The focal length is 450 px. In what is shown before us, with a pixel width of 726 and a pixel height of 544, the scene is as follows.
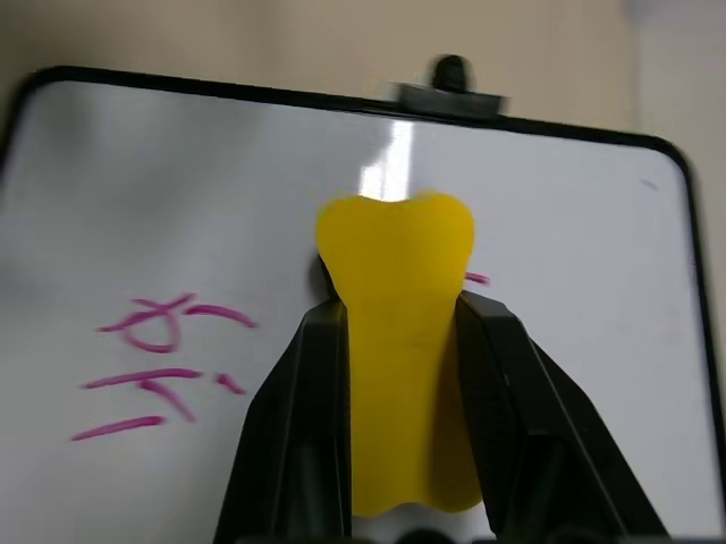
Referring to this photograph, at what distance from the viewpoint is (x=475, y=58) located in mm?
135

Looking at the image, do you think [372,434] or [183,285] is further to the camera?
[183,285]

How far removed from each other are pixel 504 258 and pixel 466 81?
0.171 feet

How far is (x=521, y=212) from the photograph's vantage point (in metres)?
0.12

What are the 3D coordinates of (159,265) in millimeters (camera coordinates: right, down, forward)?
(-49, -2, 110)

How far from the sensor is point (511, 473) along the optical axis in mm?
65

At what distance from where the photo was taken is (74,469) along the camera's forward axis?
0.323ft

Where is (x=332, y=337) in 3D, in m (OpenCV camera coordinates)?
(-0.004, 0.012, 0.080)

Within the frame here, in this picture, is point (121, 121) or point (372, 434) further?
point (121, 121)

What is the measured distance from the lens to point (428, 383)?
89 mm

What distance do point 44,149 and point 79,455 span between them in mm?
77

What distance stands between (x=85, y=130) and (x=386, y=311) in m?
0.09

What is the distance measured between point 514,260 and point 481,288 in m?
0.01

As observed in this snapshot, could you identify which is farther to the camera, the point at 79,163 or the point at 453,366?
the point at 79,163

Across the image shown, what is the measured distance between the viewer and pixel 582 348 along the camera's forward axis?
0.381ft

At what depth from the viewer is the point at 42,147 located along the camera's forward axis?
0.11m

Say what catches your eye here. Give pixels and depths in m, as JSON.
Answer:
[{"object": "eraser", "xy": [395, 341], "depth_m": 0.090}]

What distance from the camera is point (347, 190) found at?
0.391 ft
